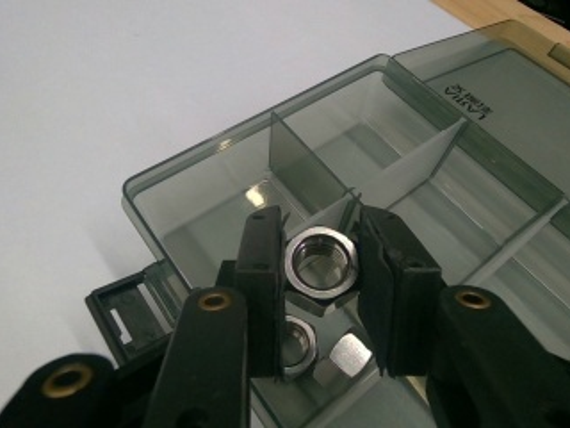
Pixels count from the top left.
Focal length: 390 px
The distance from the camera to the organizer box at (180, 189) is 15.0 cm.
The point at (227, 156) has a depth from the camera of 15.5 cm.
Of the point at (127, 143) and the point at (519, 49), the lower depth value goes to the point at (127, 143).
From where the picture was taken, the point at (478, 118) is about 20.5 cm away.
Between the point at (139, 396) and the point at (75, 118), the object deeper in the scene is the point at (75, 118).
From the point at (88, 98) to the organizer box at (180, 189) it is 10.1 cm.
